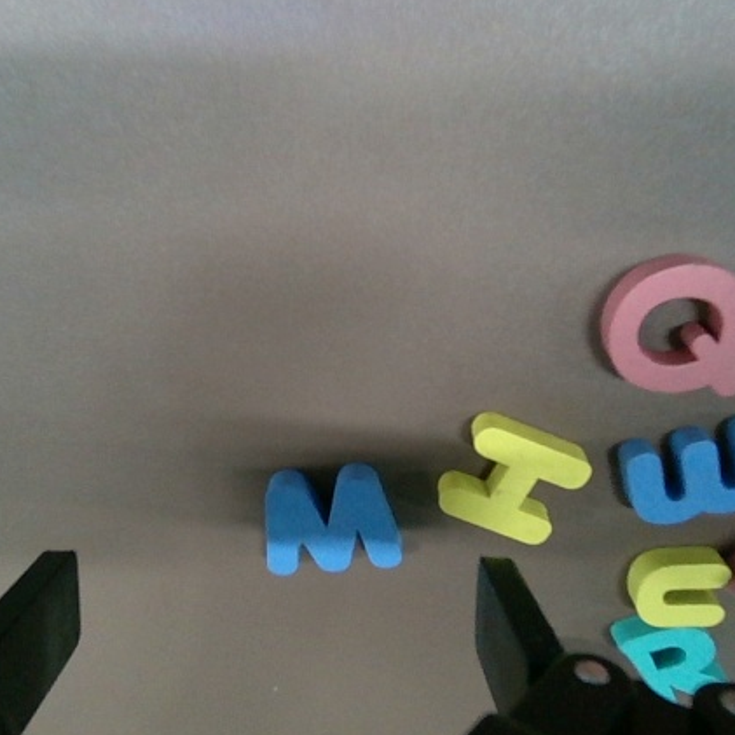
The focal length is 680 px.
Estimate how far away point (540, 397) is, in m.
0.174
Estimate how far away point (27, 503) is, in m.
0.200
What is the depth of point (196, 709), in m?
0.231
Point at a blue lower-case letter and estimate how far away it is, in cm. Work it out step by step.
Position in the image: (299, 526)
Edge pixels: (265, 525), (392, 513)
Apparent span = sqrt((392 - 265)**2 + (525 - 513)**2) = 128 px
True span ~ 3.5 cm
Distance = focal length * true span / apparent span = 680 * 3.5 / 128 = 18.6 cm
